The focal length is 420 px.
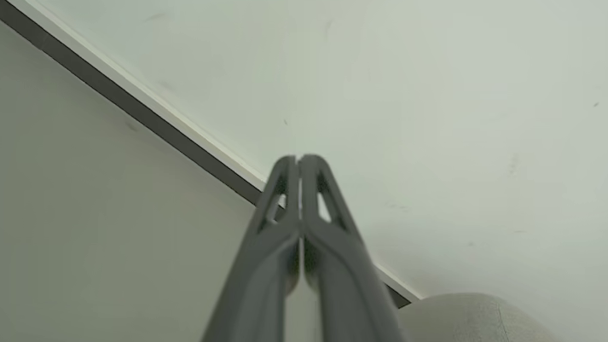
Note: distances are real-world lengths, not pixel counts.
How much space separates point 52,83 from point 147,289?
37.4 cm

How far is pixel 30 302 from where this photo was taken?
1.587ft

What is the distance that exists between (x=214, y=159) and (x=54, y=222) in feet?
1.025

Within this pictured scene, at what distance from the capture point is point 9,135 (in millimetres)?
563

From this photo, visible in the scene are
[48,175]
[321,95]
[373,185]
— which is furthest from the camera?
[373,185]

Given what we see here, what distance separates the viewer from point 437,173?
0.794 meters

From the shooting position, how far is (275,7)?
61.0 cm

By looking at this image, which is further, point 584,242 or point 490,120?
point 584,242

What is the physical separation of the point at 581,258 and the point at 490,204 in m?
0.274

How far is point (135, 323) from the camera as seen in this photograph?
22.23 inches

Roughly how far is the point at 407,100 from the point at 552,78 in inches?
8.98

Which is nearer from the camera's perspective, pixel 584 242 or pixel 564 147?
pixel 564 147

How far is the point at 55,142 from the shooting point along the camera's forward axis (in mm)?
612

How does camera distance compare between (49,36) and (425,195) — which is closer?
(49,36)

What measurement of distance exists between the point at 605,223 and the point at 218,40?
0.831 m

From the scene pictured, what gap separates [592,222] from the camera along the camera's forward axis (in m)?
0.846

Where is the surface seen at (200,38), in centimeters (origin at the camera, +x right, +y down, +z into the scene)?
(-16.6, -21.3, 64.9)

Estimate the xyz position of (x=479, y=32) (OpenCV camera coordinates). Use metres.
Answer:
(0.267, -0.209, 0.618)

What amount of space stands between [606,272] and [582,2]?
0.645 m

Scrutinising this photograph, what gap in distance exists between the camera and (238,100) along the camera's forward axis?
71.9 cm

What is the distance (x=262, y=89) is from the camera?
0.703 meters

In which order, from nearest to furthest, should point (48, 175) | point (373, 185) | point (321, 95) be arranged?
1. point (48, 175)
2. point (321, 95)
3. point (373, 185)

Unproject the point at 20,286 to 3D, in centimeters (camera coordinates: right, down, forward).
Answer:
(-33.4, 13.8, 48.3)
